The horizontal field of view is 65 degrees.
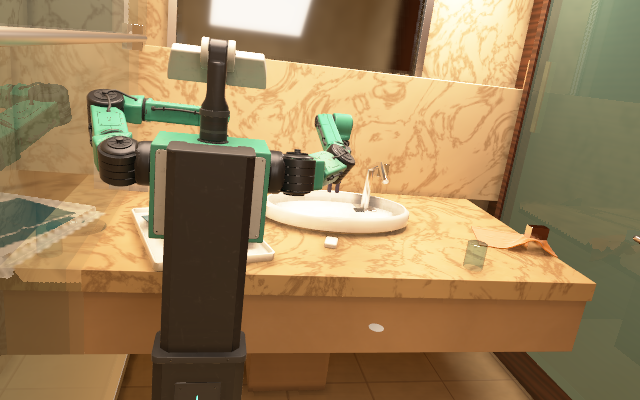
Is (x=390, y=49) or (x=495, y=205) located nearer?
(x=390, y=49)

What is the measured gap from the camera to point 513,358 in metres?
2.662

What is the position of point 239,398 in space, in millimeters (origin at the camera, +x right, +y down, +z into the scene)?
(-179, 442, 1117)

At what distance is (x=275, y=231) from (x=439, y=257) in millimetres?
613

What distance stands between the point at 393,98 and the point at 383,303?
1.175 metres

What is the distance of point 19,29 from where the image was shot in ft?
2.480

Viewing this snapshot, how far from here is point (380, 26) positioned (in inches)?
99.53

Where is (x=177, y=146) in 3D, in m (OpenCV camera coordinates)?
(-0.270, -0.102, 0.952)

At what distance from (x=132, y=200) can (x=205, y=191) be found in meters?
1.197

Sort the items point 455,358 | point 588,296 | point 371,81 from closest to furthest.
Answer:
point 588,296
point 371,81
point 455,358

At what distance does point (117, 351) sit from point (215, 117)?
871mm

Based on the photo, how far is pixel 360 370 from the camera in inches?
100.05

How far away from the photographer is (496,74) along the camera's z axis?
9.044 ft

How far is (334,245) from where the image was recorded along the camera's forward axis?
1.775m

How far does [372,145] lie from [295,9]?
2.487ft

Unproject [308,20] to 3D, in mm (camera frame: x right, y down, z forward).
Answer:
(-56, -878, 2455)

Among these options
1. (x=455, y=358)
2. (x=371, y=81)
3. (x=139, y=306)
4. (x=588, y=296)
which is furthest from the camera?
(x=455, y=358)

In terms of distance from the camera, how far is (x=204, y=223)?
38.55 inches

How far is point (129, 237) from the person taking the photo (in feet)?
5.471

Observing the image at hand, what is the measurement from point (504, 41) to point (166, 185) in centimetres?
232.6

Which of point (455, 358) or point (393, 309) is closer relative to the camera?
point (393, 309)

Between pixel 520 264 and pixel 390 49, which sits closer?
pixel 520 264

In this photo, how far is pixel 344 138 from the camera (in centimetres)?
167.3
